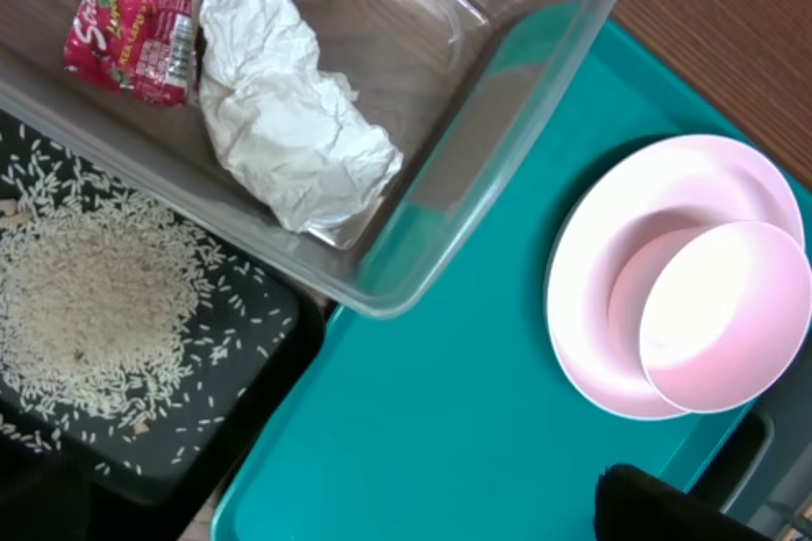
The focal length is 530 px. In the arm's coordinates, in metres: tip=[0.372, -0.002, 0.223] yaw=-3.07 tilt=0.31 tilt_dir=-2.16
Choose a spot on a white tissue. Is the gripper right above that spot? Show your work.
White tissue: pixel (315, 161)
Going straight down, the gripper lands at: (269, 272)
Offset right in the image ≈ 0.022 m
Offset up in the image ≈ 0.063 m
Image right, in the arm's axes = (cos(yaw), sin(yaw)) = (cos(-3.07), sin(-3.07)) = (-0.997, -0.072)
Image up, in the arm's axes = (-sin(yaw), cos(yaw)) = (0.072, -0.997)
Move = offset right × image right + offset up × image up = 0.022 × (-0.997, -0.072) + 0.063 × (0.072, -0.997) = (-0.017, -0.064) m
Target = tip + move = (0.372, -0.002) + (-0.017, -0.064) = (0.355, -0.066) m
Distance to move = √((-0.017)² + (-0.064)²) = 0.066 m
Lined up (within 0.02 m)? 0.066 ≥ 0.02, so no
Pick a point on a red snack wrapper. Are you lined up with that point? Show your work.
Red snack wrapper: pixel (130, 43)
Going straight down, the gripper lands at: (269, 272)
Offset right in the image ≈ -0.066 m
Offset up in the image ≈ 0.118 m
Image right, in the arm's axes = (cos(yaw), sin(yaw)) = (cos(-3.07), sin(-3.07)) = (-0.997, -0.072)
Image up, in the arm's axes = (-sin(yaw), cos(yaw)) = (0.072, -0.997)
Move = offset right × image right + offset up × image up = -0.066 × (-0.997, -0.072) + 0.118 × (0.072, -0.997) = (0.074, -0.113) m
Target = tip + move = (0.372, -0.002) + (0.074, -0.113) = (0.446, -0.115) m
Distance to move = √(0.074² + (-0.113)²) = 0.135 m
Lined up (within 0.02 m)? 0.135 ≥ 0.02, so no
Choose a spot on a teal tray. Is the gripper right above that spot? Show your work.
Teal tray: pixel (435, 450)
Going straight down, the gripper lands at: (269, 272)
Offset right in the image ≈ 0.109 m
Offset up in the image ≈ -0.123 m
Image right, in the arm's axes = (cos(yaw), sin(yaw)) = (cos(-3.07), sin(-3.07)) = (-0.997, -0.072)
Image up, in the arm's axes = (-sin(yaw), cos(yaw)) = (0.072, -0.997)
Move = offset right × image right + offset up × image up = 0.109 × (-0.997, -0.072) + (-0.123) × (0.072, -0.997) = (-0.118, 0.115) m
Target = tip + move = (0.372, -0.002) + (-0.118, 0.115) = (0.254, 0.113) m
Distance to move = √((-0.118)² + 0.115²) = 0.165 m
Lined up (within 0.02 m)? 0.165 ≥ 0.02, so no
